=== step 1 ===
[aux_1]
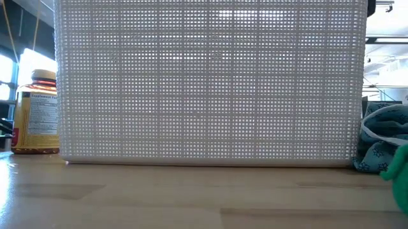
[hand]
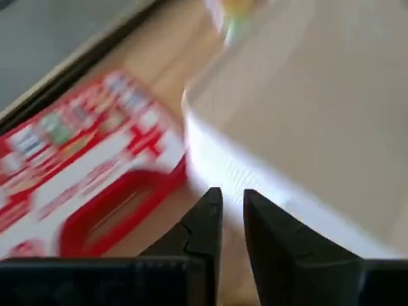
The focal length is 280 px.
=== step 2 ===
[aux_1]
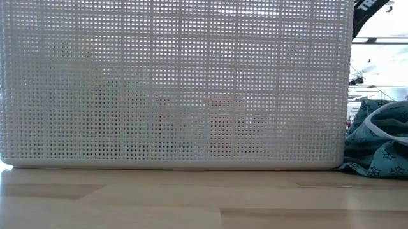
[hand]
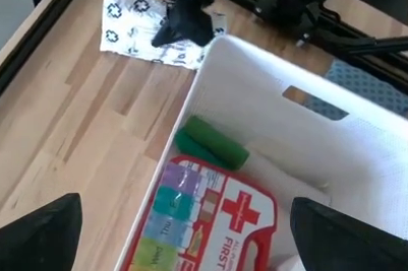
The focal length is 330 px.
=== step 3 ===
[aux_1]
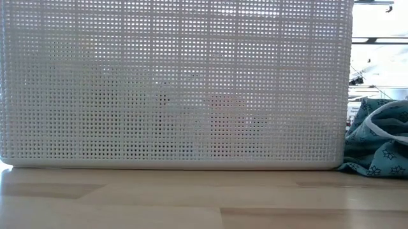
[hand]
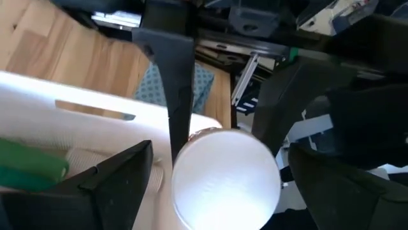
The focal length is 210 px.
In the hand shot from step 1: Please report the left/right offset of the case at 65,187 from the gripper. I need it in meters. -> The off-center distance of the case at 65,187 from the gripper centerline is 0.166m to the left.
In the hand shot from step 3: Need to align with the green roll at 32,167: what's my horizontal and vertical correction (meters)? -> The planar move that aligns the end effector with the green roll at 32,167 is 0.246m to the left and 0.104m down.
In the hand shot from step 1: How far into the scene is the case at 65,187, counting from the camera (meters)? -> By my estimate, the case at 65,187 is 0.291m from the camera.
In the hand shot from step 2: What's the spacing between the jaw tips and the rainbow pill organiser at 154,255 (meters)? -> The Euclidean distance from the gripper fingertips to the rainbow pill organiser at 154,255 is 0.279m.
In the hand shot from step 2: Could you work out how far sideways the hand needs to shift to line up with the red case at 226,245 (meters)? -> The lateral offset of the red case at 226,245 from the gripper fingertips is 0.070m to the right.
